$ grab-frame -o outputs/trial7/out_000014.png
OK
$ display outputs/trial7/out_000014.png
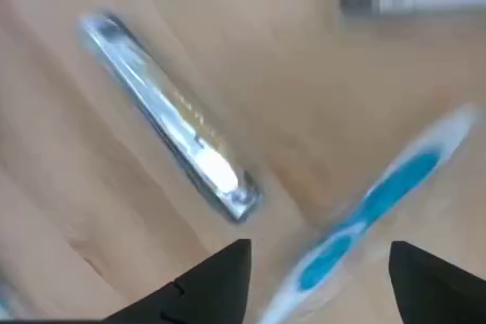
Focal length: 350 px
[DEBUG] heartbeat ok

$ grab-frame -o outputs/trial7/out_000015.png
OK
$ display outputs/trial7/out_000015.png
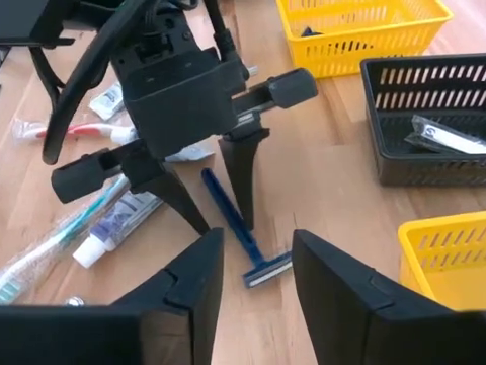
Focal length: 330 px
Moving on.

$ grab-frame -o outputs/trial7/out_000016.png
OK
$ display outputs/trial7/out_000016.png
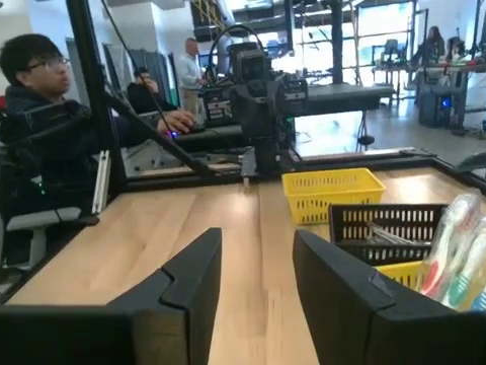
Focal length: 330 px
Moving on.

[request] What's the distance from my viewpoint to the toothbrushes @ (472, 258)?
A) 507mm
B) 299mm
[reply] B
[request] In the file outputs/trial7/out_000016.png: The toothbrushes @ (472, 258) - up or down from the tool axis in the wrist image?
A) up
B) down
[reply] B
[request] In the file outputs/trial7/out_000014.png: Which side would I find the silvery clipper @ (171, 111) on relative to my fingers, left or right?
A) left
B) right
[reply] A
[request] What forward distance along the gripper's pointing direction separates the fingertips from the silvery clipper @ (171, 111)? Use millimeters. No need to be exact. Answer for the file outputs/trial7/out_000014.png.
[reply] 23mm.
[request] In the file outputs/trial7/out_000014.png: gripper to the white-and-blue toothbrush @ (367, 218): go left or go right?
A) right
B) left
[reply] A
